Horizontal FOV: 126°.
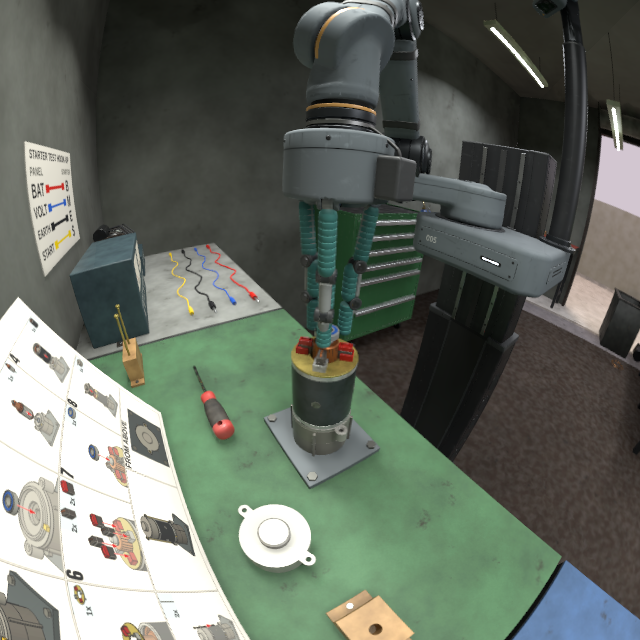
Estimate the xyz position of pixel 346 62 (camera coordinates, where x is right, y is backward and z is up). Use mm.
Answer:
(21, -168, 207)

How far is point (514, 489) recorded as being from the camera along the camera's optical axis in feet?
3.439

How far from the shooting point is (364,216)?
271mm

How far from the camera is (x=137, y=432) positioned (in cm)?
32.7

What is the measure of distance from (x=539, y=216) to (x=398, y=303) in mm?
1561

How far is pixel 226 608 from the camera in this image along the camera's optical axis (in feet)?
0.604

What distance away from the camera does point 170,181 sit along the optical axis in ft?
4.288

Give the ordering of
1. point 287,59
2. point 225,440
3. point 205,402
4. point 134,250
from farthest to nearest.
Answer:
point 287,59 → point 134,250 → point 205,402 → point 225,440

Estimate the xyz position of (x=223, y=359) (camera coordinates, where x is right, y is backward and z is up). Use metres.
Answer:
(-0.201, -0.580, -0.082)

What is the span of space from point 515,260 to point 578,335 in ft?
10.811

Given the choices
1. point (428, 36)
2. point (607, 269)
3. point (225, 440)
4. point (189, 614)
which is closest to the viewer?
point (189, 614)

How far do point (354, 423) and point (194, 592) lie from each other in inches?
13.15

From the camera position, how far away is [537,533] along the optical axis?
809 mm

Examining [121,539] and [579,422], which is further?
[579,422]

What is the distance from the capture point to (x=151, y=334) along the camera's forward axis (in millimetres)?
643

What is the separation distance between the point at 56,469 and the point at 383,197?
36.8cm

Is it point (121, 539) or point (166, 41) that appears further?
point (166, 41)

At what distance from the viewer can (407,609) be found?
0.195m

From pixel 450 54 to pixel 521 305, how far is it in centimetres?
284.5

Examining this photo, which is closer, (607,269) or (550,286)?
(550,286)

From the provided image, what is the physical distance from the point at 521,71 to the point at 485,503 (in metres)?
3.936

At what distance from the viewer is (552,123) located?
234.0cm

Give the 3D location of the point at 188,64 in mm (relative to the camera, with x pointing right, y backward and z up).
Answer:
(-703, -1010, 1367)
